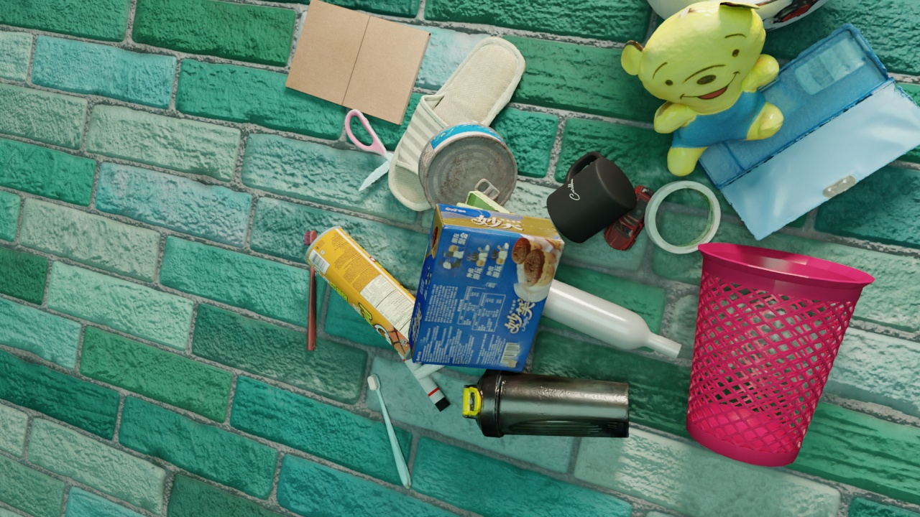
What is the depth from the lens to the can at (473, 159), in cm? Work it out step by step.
Edges: (418, 166), (517, 166)
True span across the view ≈ 13.5 cm
Span in pixels = 517 - 418 = 99 px
Focal length ≈ 660 px
Depth = focal length × true span / span in pixels = 660 × 13.5 / 99 = 90.0 cm
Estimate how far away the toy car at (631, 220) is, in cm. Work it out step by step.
Edges: (652, 190), (611, 247)
True span across the view ≈ 9.3 cm
Span in pixels = √((652 - 611)² + (247 - 190)²) = 70 px
Depth = focal length × true span / span in pixels = 660 × 9.3 / 70 = 87.7 cm
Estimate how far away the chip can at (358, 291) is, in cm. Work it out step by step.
Edges: (312, 231), (312, 347)
True span across the view ≈ 17.3 cm
Span in pixels = 347 - 231 = 116 px
Depth = focal length × true span / span in pixels = 660 × 17.3 / 116 = 98.4 cm
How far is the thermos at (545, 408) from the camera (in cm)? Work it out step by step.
Edges: (463, 405), (628, 405)
True span across the view ≈ 22.4 cm
Span in pixels = 628 - 463 = 165 px
Depth = focal length × true span / span in pixels = 660 × 22.4 / 165 = 89.6 cm
